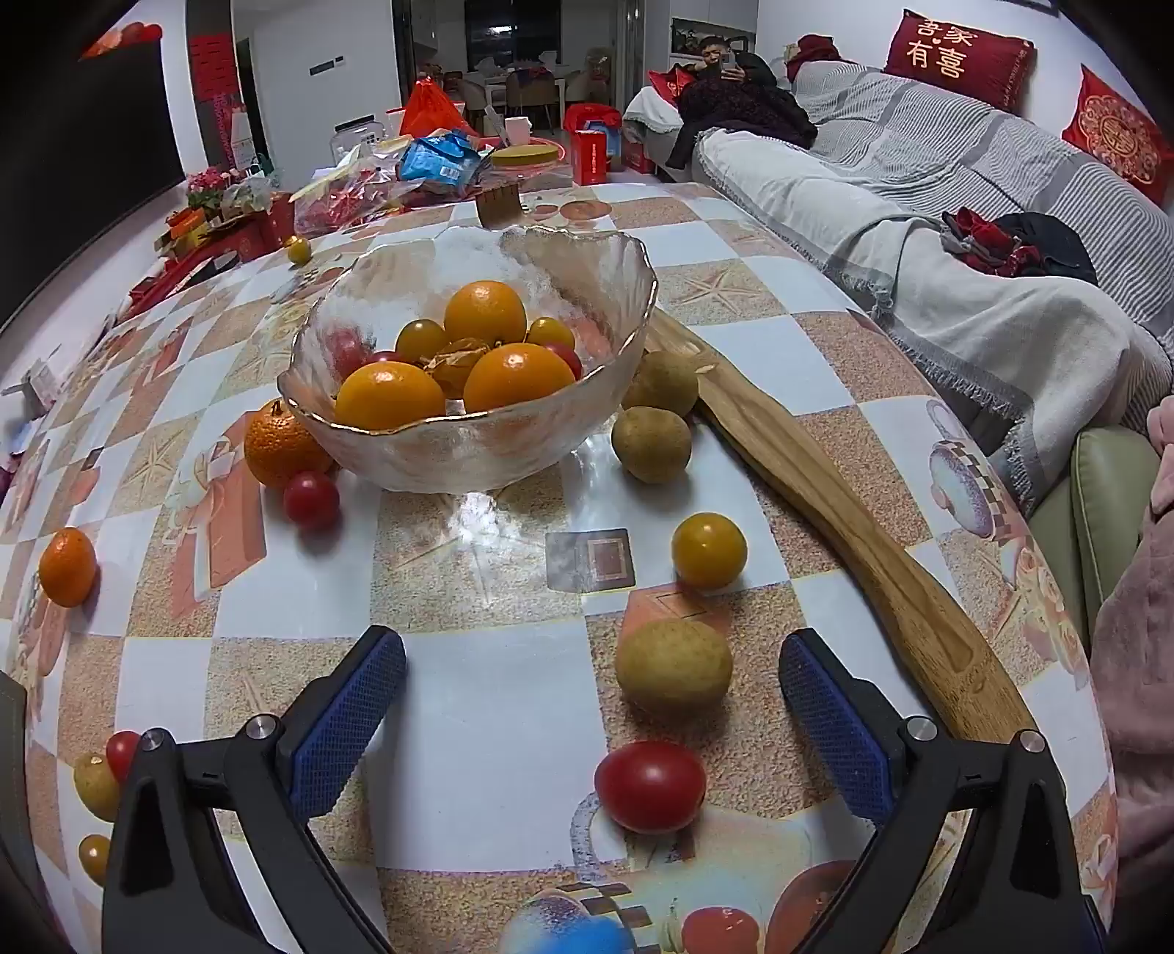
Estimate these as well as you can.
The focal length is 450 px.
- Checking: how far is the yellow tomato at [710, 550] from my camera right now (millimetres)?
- 112 mm
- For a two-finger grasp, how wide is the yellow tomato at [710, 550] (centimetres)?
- 2.0 cm
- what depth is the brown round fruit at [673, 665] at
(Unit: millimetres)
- 92 mm
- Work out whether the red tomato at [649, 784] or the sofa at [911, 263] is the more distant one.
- The sofa
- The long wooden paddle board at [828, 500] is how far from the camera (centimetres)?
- 12.9 cm
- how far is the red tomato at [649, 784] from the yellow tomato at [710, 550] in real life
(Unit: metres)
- 0.059 m
